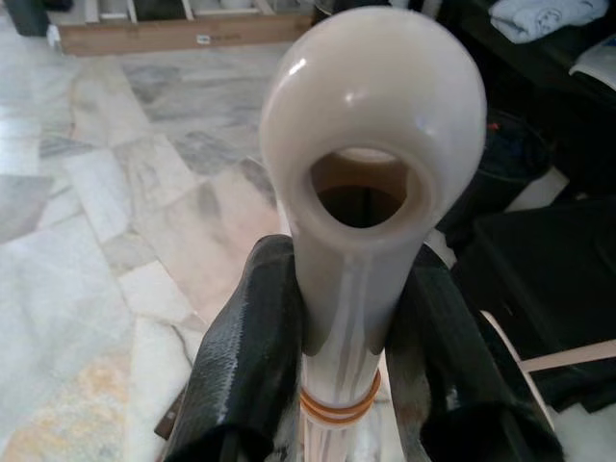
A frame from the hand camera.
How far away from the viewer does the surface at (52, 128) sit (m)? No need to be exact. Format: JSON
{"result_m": 1.15}
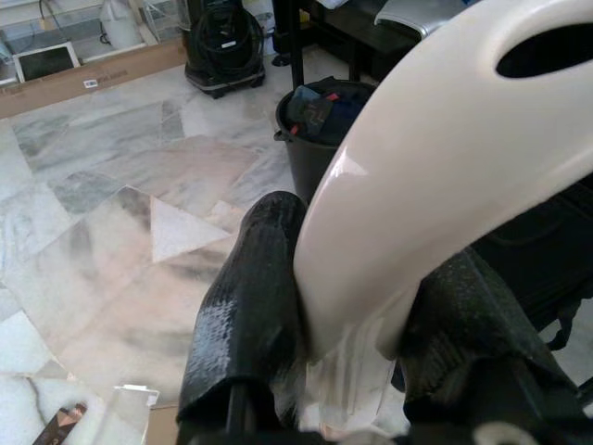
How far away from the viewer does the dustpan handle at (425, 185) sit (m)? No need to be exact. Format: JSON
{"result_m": 0.06}
